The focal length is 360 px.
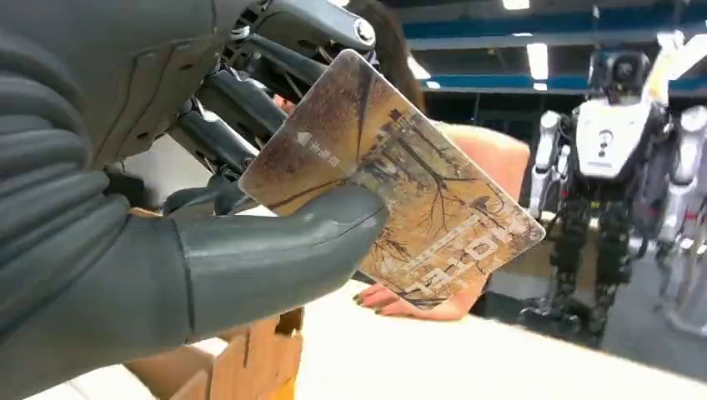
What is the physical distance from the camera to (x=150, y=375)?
0.178m

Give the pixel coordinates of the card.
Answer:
[401,192]

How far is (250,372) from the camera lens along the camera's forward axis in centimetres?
19.3

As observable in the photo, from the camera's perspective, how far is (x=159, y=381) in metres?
0.175
